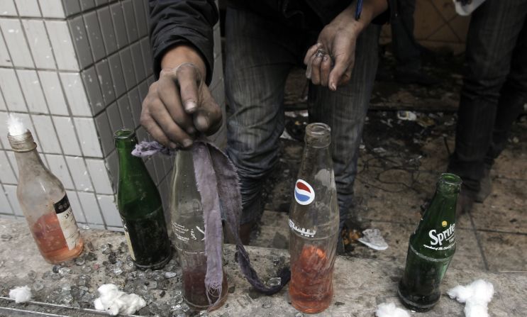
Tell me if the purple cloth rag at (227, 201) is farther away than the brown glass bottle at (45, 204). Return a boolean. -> false
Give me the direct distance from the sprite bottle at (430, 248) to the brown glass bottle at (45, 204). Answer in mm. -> 530 millimetres
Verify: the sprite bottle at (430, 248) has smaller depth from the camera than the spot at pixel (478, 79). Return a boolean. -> true
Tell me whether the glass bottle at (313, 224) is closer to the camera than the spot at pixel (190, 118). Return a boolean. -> false
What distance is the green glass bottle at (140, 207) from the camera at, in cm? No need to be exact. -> 77 centimetres
